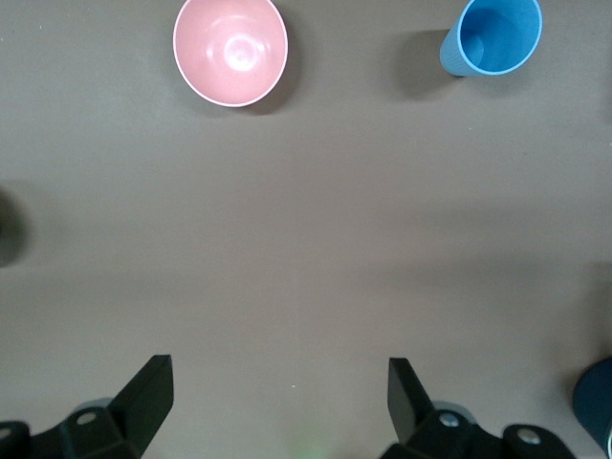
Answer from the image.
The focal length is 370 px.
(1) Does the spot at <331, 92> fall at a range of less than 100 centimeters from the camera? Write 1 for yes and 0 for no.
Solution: 1
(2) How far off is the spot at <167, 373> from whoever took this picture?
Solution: Close to 14.7 centimeters.
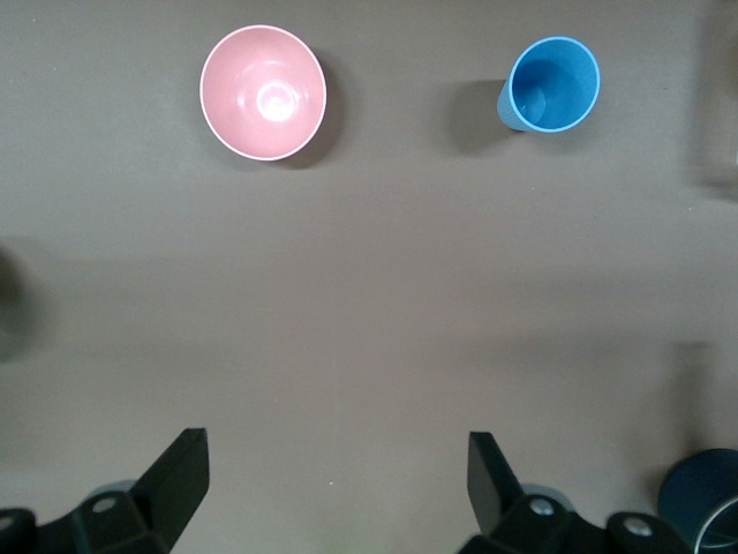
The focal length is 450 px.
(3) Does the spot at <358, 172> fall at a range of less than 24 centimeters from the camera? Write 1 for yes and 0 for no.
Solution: 0
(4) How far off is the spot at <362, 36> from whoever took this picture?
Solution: Close to 50.0 centimeters.
